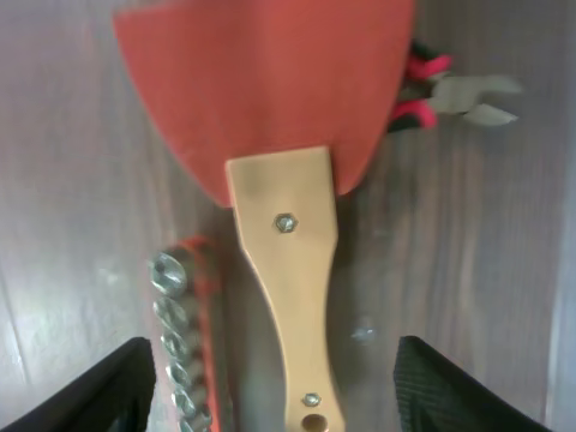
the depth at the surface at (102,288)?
Approximately 0.175 meters

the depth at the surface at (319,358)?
Approximately 0.145 meters

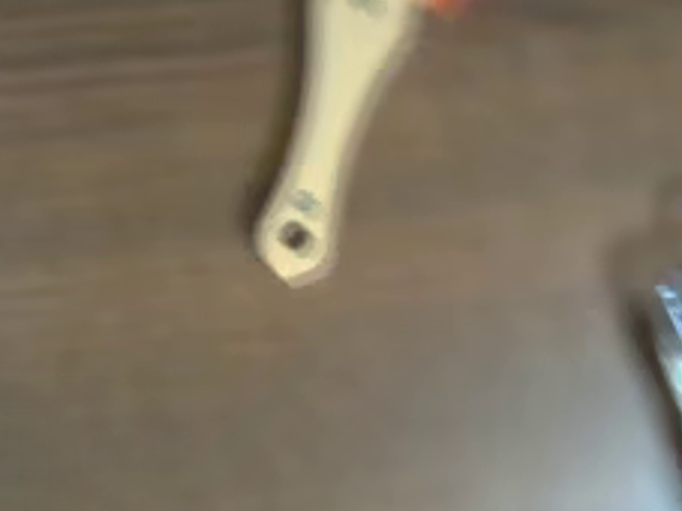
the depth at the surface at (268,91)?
Approximately 0.378 meters

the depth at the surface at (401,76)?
Approximately 0.378 meters

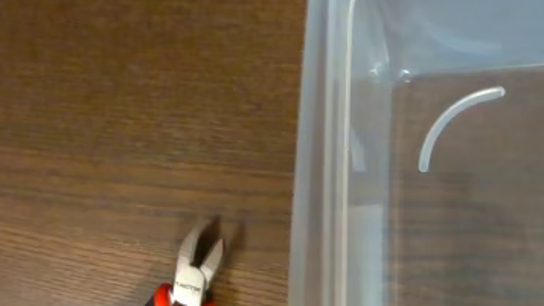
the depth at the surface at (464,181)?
Approximately 0.172 meters

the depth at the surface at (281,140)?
Approximately 0.191 meters

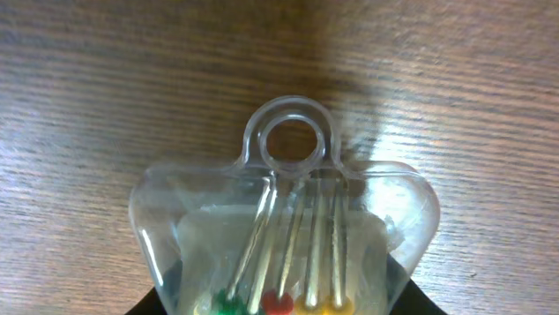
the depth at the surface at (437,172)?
Approximately 0.096 meters

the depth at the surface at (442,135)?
Approximately 0.090 meters

